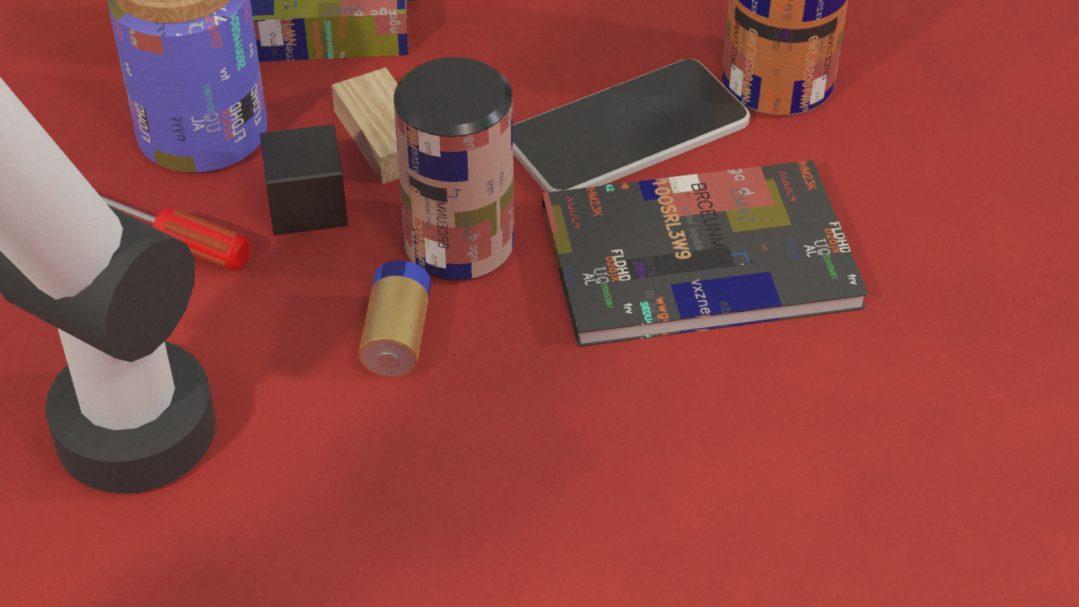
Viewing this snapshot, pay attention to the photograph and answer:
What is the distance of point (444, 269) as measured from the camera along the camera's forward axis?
1072 mm

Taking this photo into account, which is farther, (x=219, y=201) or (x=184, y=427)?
(x=219, y=201)

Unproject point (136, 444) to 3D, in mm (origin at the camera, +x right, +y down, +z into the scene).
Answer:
(-210, 74, 954)

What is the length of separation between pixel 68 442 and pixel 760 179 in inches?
17.43

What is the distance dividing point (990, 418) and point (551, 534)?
0.837 feet

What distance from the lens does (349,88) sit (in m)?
1.168

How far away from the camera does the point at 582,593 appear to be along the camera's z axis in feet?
3.064

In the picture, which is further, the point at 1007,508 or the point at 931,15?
the point at 931,15

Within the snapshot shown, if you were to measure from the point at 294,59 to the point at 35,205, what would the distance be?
1.416ft

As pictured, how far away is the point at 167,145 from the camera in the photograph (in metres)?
1.125

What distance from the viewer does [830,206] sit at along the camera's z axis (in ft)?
3.636

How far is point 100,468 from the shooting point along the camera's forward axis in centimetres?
95.7

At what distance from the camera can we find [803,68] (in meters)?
1.152

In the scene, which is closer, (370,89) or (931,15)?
(370,89)

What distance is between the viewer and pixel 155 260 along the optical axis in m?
0.886

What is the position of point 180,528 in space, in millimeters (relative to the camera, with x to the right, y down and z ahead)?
(-188, 118, 961)

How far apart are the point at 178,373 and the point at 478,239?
18.9 cm
